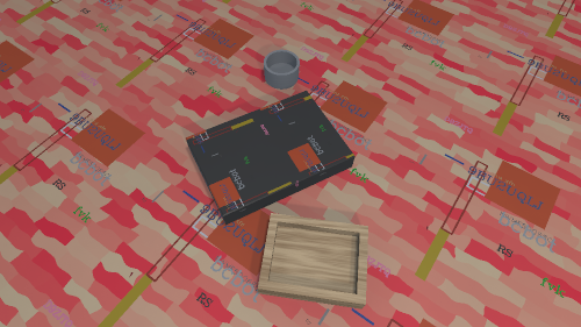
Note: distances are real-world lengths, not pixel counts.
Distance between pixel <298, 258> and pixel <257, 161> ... 8 cm
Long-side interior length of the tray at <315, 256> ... 6 cm
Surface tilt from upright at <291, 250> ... 90 degrees
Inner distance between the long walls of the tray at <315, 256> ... 4 cm
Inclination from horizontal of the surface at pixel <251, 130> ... 0 degrees
